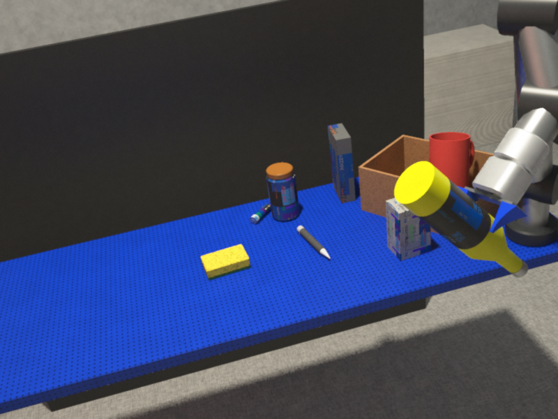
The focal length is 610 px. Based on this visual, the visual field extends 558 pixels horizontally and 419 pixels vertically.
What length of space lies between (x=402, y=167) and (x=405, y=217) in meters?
0.369

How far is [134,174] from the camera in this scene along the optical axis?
6.044 ft

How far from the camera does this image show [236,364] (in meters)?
2.280

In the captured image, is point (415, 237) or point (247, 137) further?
point (247, 137)

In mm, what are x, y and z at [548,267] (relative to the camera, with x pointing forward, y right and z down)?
(2526, 1115, 238)

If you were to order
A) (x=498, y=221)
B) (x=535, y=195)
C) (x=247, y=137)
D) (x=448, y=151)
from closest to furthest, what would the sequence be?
(x=498, y=221)
(x=535, y=195)
(x=448, y=151)
(x=247, y=137)

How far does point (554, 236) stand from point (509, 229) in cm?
9.0

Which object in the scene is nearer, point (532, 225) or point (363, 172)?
point (532, 225)

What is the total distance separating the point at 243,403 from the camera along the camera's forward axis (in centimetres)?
211.5

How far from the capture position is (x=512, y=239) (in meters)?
1.325

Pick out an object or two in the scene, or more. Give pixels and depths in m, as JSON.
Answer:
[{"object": "jar", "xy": [282, 191], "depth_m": 1.471}, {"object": "box", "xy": [406, 232], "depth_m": 1.290}, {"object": "sponge", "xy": [225, 262], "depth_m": 1.355}, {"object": "bottle", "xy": [455, 216], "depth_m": 0.940}]

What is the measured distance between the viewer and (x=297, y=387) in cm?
214.8

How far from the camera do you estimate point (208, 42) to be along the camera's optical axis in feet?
5.602

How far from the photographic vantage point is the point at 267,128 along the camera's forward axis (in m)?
1.876

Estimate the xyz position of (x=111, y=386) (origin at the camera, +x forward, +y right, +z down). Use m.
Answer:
(2.209, -0.604, 0.639)

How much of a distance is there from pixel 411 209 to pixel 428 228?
386mm

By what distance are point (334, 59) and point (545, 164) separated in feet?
2.616

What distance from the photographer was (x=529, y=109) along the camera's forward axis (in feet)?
3.280
